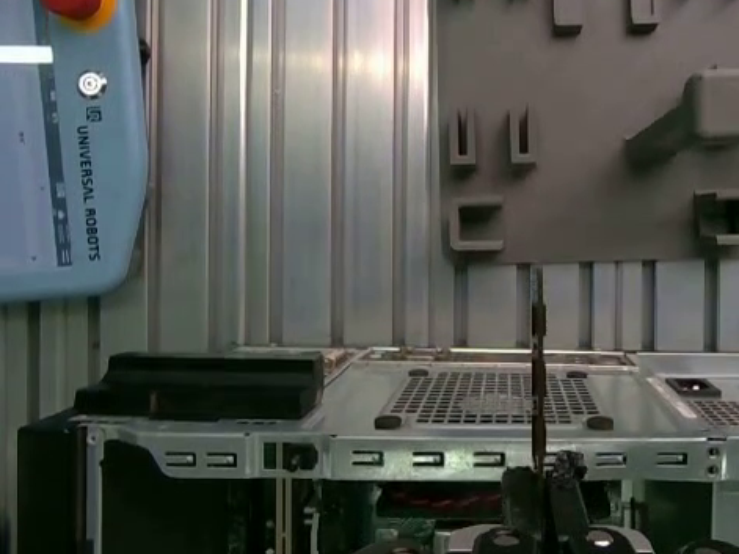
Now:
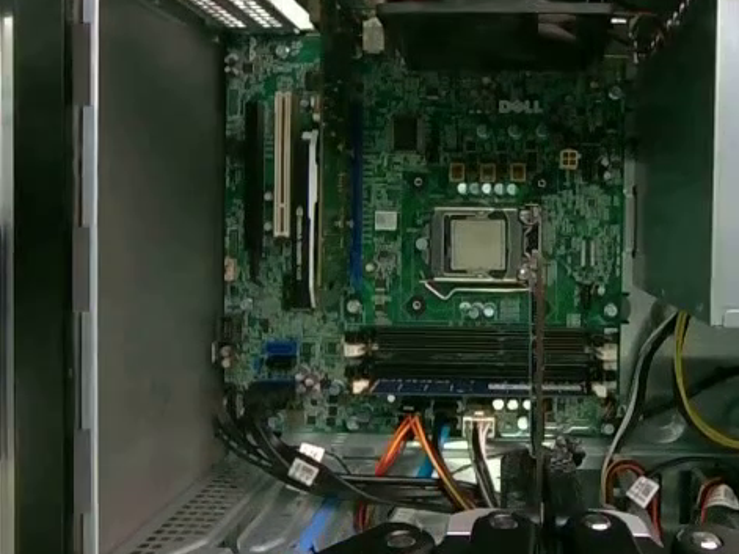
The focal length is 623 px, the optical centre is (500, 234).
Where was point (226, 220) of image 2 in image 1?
[228, 535]
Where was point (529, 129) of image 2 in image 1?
hidden
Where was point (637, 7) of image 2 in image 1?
hidden
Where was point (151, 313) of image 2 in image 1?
out of view
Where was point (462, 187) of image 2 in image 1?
hidden
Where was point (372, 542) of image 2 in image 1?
on the gripper
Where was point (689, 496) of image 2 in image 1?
out of view
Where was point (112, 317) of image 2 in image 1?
out of view
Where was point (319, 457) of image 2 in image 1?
out of view
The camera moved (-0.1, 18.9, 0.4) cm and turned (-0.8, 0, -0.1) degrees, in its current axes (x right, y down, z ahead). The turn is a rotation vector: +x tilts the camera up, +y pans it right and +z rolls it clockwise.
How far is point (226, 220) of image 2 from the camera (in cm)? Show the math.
In image 1: (228, 535)
Lens distortion: small
With the camera's turn undone = (228, 535) rotated by (0.8, 0, 0.1) degrees = (229, 524)
Parallax in y = 524 - 220 = 304 px
Pixels from centre = 524 - 234 = 290 px
Depth = (focal length * move down - pixels from centre * move ahead) / parallax = (623 * 18.9 - 290 * 0.4) / 304 = (11774.7 - 116) / 304 = 11658.7 / 304 = 38.4 cm
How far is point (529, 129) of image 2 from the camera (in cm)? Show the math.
In image 1: hidden, so can't triangulate
Depth: about 37.8 cm
